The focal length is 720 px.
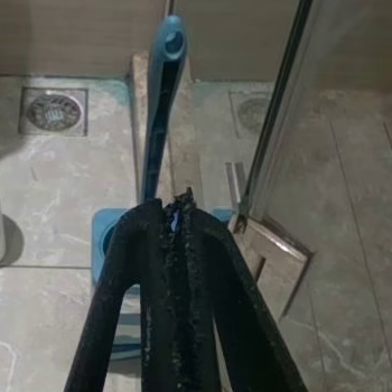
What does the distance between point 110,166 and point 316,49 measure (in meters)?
0.58

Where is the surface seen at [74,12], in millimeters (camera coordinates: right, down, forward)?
(-177, -260, 1038)

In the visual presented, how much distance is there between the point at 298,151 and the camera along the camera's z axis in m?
0.49

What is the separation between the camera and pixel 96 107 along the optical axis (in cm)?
106.9

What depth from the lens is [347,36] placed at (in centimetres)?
41.9

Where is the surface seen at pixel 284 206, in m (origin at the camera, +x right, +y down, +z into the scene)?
(0.061, 0.009, 0.526)

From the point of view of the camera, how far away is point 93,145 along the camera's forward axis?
1.02 m

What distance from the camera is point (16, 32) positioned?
1.05 metres

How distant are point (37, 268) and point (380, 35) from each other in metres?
0.58

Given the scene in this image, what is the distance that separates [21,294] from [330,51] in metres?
0.55

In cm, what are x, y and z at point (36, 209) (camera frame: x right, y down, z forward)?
(-21.5, 1.9, 94.0)

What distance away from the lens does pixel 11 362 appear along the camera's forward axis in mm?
788

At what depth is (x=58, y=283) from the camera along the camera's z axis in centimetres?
86.5

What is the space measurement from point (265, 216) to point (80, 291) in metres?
0.38

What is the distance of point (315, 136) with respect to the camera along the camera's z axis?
47.3 centimetres

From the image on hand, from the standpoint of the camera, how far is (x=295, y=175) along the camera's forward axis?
50.3 centimetres
